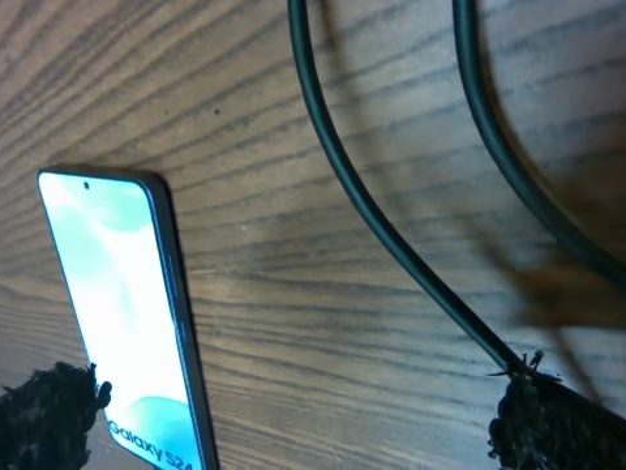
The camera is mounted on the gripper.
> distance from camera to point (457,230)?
11.3 cm
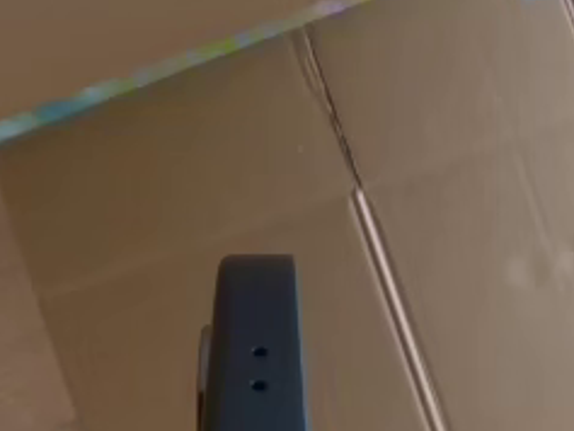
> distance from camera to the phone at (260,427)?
8.3 cm
